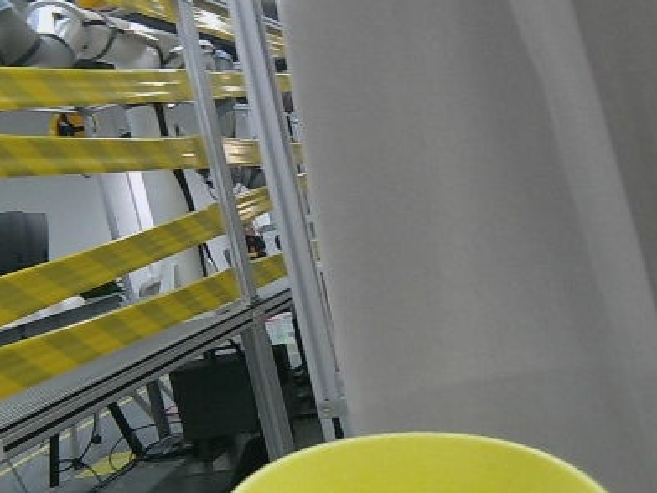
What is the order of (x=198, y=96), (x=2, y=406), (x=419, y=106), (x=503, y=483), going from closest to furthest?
(x=503, y=483)
(x=419, y=106)
(x=2, y=406)
(x=198, y=96)

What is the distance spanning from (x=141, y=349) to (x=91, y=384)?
0.234m

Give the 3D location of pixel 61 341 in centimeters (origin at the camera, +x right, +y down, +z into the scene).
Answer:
(-51.2, 18.2, 151.4)

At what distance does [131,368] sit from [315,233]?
85.4 centimetres

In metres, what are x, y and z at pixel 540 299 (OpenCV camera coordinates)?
(0.227, 0.057, 0.825)

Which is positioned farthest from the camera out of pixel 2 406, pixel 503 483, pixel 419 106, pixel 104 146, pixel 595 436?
pixel 104 146

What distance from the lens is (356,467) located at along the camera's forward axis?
0.510ft

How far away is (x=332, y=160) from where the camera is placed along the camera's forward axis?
0.886m

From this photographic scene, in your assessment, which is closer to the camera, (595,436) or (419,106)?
(595,436)

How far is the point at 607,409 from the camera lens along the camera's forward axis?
794 millimetres

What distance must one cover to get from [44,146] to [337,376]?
958 mm

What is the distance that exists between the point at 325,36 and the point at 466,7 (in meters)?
0.160

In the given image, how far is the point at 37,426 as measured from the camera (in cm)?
135.2

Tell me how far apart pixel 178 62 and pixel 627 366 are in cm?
187.1

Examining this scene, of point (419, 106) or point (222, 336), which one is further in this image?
point (222, 336)

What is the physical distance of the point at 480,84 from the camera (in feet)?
2.717

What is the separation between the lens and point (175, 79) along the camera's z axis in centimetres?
221.8

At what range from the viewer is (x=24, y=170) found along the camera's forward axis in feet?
4.960

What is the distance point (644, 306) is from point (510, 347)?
0.535 feet

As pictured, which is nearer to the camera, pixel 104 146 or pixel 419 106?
pixel 419 106

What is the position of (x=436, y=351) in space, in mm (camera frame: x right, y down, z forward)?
(122, 119, 874)

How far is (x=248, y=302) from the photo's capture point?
223.5 centimetres

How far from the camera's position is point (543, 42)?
737 mm
